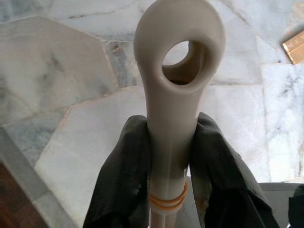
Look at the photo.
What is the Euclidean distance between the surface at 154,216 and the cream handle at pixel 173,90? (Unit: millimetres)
75
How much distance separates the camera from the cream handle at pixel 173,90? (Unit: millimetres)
63
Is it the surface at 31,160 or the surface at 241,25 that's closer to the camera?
surface at 31,160
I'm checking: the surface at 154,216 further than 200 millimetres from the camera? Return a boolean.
false
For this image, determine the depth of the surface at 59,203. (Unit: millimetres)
601
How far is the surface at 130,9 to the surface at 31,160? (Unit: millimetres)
593
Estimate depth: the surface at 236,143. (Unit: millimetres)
690
